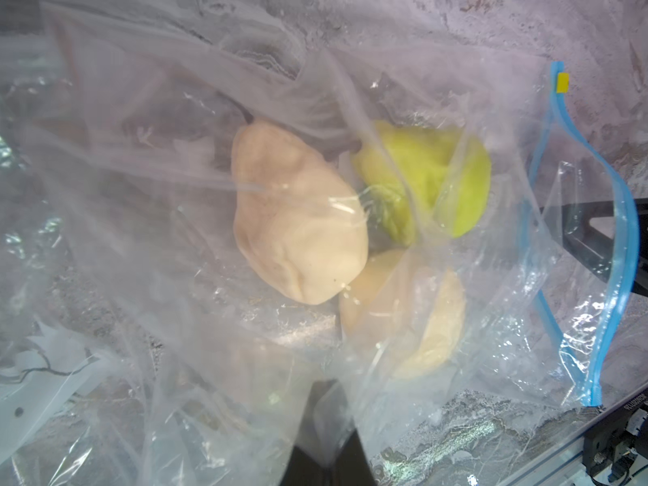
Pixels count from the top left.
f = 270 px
[request] Tell me which of the spot at pixel [182, 452] and the spot at pixel [53, 376] sits nearer to the lens.
[A] the spot at pixel [53, 376]
[B] the spot at pixel [182, 452]
[reply] [A] the spot at pixel [53, 376]
[request] Could you work out the distance between the spot at pixel [53, 376] and the spot at pixel [523, 428]?
[A] 61.6 cm
[B] 30.3 cm
[C] 87.9 cm
[D] 43.2 cm
[reply] [D] 43.2 cm
[request] What's the camera depth reading for the spot at pixel [149, 121]?
[A] 7.5 cm
[B] 14.5 cm
[C] 3.9 cm
[D] 28.0 cm
[reply] [B] 14.5 cm
[request] depth check: the spot at pixel [38, 364] beyond the spot at pixel [523, 428]?
[A] No
[B] Yes
[reply] [A] No
